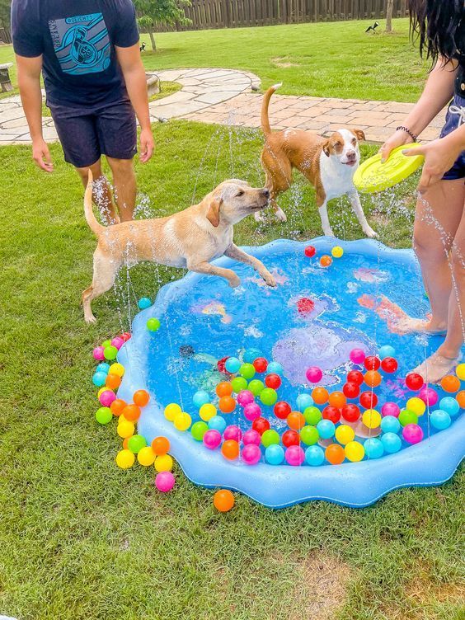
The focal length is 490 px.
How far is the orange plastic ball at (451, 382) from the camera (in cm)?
298.8
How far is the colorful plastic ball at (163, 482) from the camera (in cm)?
268.4
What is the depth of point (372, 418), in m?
2.832
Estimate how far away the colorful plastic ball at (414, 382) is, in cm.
304.9
